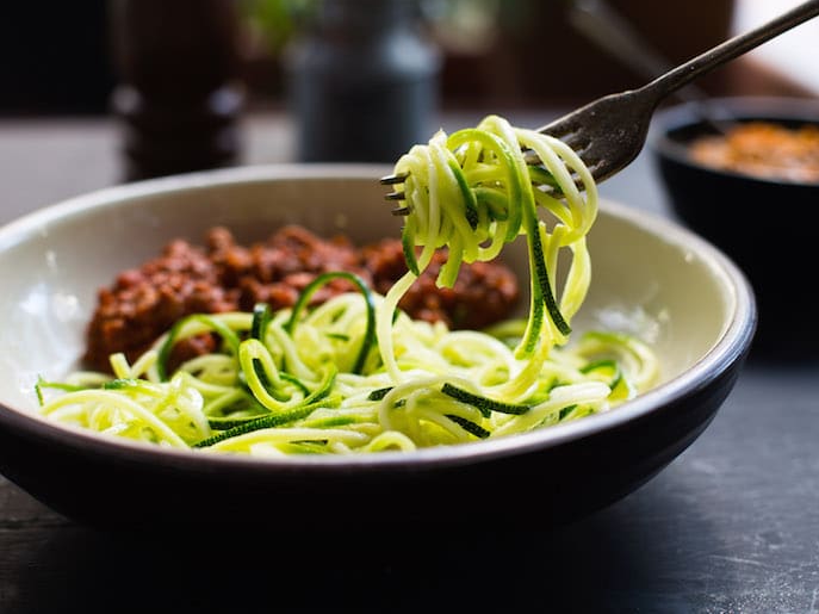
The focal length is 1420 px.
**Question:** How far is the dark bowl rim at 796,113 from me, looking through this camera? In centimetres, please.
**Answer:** 63.8 centimetres

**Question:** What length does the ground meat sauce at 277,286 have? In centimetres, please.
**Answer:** 13.8 centimetres

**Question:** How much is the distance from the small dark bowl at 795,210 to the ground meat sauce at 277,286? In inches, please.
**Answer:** 7.5 inches

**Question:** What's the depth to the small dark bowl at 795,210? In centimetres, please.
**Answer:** 52.1 centimetres

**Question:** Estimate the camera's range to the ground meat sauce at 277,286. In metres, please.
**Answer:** 0.472 metres

